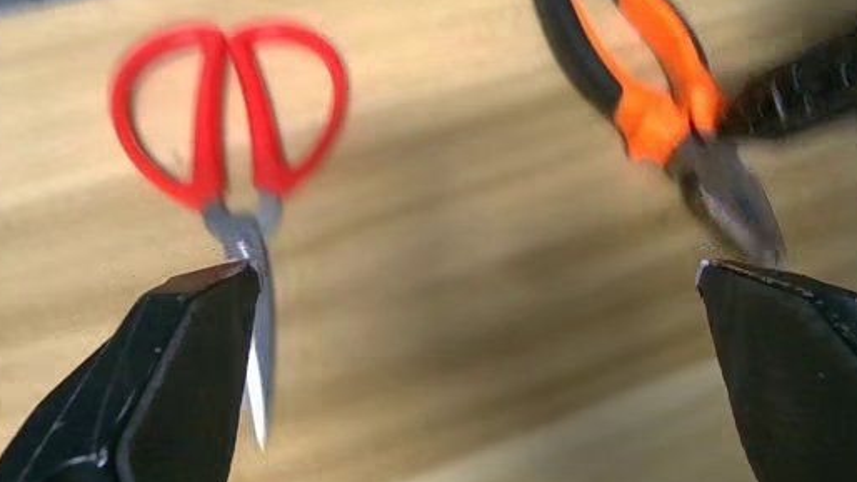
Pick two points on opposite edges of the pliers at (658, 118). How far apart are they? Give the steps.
Actual size ≈ 4.3 cm
Opposite edges: (626, 144), (711, 77)
Size in the image = √((711 - 626)² + (144 - 77)²) = 108 px
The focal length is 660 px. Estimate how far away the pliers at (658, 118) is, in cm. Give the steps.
Distance = focal length · actual size / size in the image = 660 · 4.3 / 108 = 26.3 cm
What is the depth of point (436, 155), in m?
0.245
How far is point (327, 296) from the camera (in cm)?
21.8
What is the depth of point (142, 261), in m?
0.223
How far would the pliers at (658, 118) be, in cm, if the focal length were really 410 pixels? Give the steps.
Distance = focal length · actual size / size in the image = 410 · 4.3 / 108 = 16.3 cm
